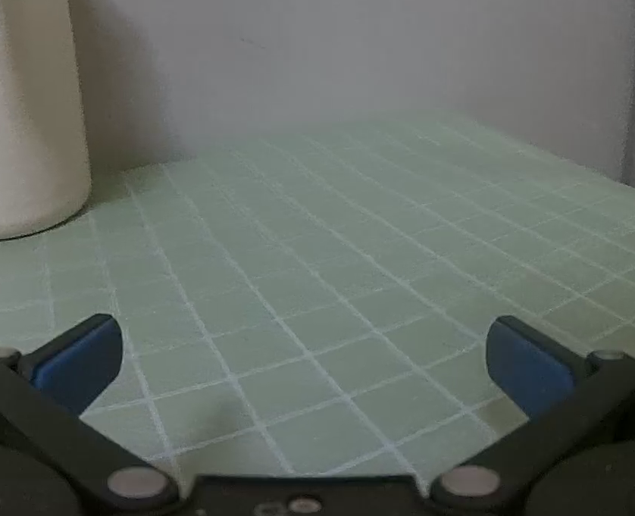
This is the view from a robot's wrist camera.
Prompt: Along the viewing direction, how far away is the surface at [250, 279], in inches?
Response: roughly 12.4 in

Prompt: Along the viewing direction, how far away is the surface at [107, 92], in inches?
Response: roughly 18.4 in

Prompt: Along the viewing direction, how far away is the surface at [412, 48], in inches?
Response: roughly 23.0 in

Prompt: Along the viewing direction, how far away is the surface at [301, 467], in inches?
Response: roughly 7.6 in

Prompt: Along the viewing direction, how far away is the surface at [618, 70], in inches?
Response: roughly 29.6 in

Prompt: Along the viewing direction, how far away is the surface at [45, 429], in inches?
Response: roughly 2.7 in

